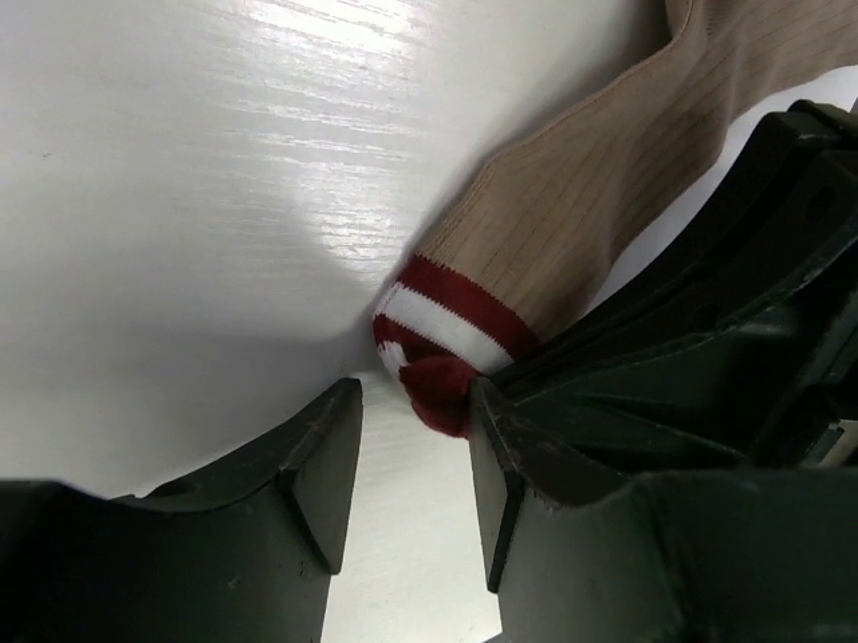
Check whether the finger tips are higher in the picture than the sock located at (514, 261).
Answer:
No.
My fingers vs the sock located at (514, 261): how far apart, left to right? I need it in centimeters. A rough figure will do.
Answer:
Looks like 3 centimeters to the right.
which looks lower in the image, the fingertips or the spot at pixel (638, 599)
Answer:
The spot at pixel (638, 599) is lower in the image.
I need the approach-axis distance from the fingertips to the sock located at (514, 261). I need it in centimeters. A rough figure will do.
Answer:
Still 3 centimeters.
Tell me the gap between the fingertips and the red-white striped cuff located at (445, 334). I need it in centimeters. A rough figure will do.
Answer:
2 centimeters away.
